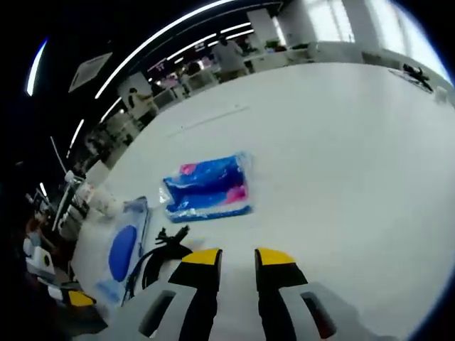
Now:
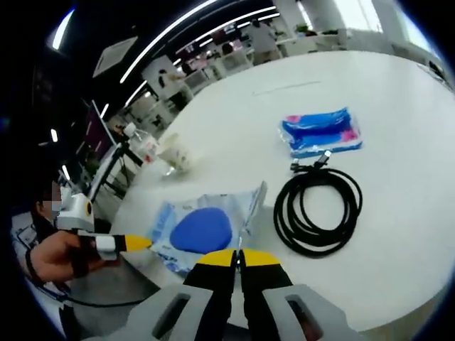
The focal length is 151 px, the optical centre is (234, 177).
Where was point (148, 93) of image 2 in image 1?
[122, 110]
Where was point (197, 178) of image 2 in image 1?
[116, 226]
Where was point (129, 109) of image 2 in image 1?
[104, 125]
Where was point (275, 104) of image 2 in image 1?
[191, 143]
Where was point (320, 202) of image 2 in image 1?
hidden
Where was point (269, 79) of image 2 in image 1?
[206, 106]
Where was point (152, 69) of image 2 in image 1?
[128, 84]
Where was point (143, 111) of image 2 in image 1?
[117, 128]
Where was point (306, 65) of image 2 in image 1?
[251, 85]
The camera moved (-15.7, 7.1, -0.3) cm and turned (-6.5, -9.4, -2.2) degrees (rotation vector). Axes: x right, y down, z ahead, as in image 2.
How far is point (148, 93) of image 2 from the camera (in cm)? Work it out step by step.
Same point in image 1: (122, 110)
Lens distortion: too large to triangulate
Depth by eye ~ 363.3 cm
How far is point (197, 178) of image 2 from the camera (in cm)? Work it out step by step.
Same point in image 1: (116, 226)
Lens distortion: too large to triangulate
Depth by eye ~ 31.6 cm
